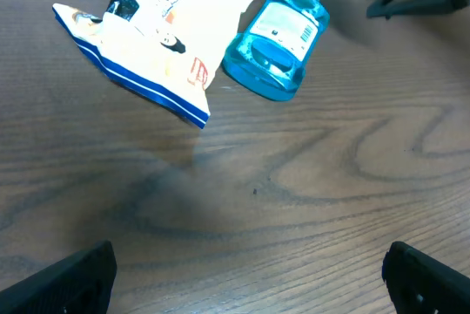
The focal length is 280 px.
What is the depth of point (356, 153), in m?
0.286
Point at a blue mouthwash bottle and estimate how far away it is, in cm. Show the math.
Pixel: (268, 52)
Endpoints: (248, 29), (308, 56)
Size in pixels = √((308 - 248)² + (56 - 29)²) = 66 px
Physical size ≈ 6.3 cm
Distance from the camera = focal length × physical size / size in pixels = 280 × 6.3 / 66 = 26.7 cm
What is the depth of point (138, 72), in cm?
20.4
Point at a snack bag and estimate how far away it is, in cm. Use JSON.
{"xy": [156, 43], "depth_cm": 20.5}
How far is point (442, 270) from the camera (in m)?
0.071
